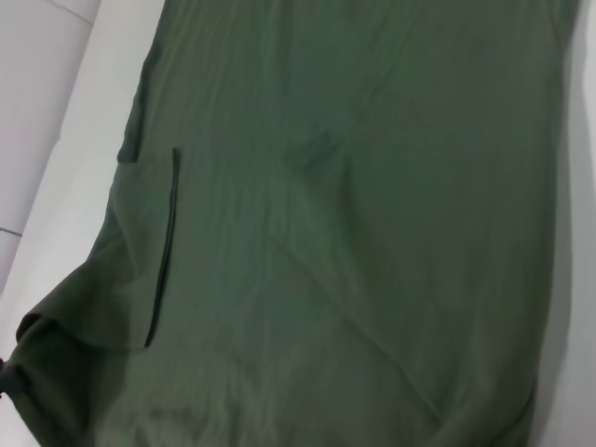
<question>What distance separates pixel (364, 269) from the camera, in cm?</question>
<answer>About 29.6 centimeters from the camera.</answer>
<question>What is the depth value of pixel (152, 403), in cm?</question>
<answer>Close to 40.3 centimeters.</answer>
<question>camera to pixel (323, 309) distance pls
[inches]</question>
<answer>It's roughly 12.2 inches from the lens.</answer>
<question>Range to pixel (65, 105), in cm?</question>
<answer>Maybe 94.7 centimeters.</answer>
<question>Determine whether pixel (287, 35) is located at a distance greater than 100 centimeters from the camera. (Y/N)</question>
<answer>N</answer>
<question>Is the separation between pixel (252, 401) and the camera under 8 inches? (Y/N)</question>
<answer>N</answer>
